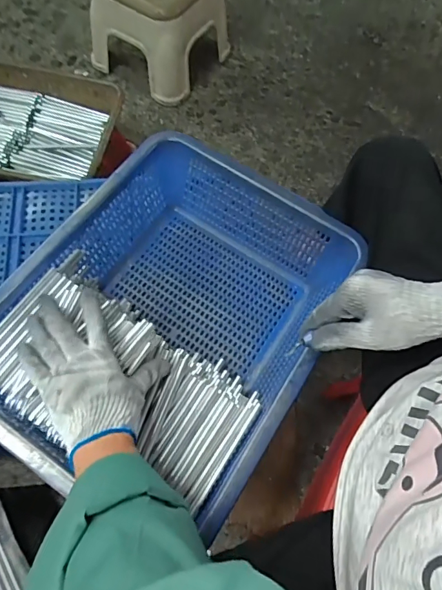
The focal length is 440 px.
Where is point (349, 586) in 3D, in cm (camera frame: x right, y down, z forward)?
(9.6, 21.8, 34.3)

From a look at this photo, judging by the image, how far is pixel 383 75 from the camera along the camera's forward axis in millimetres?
1160

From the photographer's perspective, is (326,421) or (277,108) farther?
(277,108)

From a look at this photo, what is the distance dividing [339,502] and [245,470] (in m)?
0.097

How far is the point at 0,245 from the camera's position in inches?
26.77

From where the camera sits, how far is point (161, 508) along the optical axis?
1.084 ft

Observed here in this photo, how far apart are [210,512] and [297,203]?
38.1 centimetres

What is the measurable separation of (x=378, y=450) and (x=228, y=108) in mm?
961

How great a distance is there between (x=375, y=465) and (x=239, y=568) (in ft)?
0.547

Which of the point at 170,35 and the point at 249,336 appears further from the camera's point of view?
the point at 170,35

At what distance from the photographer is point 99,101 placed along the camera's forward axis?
2.943 ft

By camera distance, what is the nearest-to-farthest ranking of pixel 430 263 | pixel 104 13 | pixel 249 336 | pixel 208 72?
pixel 430 263 → pixel 249 336 → pixel 104 13 → pixel 208 72

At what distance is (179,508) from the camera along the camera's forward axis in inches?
13.59

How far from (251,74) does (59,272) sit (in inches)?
34.95

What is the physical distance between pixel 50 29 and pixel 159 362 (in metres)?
1.212

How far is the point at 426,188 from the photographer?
505 mm

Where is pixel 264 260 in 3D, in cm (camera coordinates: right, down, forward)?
(6.6, -5.4, 67.5)

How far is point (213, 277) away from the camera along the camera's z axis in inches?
26.40

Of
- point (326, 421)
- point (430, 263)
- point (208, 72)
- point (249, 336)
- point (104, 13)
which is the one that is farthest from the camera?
point (208, 72)

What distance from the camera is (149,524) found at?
0.303 metres

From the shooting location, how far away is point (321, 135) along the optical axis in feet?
3.512

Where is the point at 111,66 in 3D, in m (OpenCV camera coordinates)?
(-0.306, -0.637, 1.195)

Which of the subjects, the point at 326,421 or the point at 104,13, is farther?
the point at 104,13
